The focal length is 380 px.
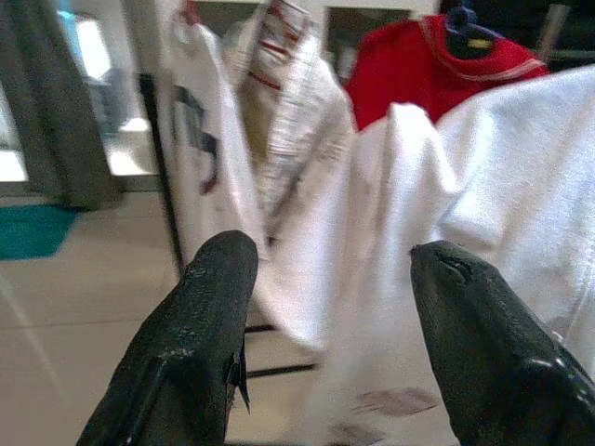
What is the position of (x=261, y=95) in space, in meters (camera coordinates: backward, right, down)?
(-0.623, -0.065, -0.215)

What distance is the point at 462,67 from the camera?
597 mm

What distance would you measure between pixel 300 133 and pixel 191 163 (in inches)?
6.94

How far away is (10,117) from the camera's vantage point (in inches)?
45.16

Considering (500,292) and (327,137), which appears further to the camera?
(327,137)

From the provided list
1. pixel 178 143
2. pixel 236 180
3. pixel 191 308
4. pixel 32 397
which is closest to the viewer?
pixel 191 308

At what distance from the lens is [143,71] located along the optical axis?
1.801ft

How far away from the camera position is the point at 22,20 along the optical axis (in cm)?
101.0

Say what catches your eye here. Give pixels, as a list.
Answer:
- white shirt (502, 158)

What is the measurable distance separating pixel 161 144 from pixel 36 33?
0.757 m

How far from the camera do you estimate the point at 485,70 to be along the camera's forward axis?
585mm

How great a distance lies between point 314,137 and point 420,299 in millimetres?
482

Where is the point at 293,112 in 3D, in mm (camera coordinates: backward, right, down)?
(-530, -11, -158)

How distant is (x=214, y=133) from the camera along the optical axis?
47.5 centimetres

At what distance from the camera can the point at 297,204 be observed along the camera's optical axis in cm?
64.9

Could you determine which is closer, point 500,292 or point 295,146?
point 500,292

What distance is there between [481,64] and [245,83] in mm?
377

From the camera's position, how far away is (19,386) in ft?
2.843
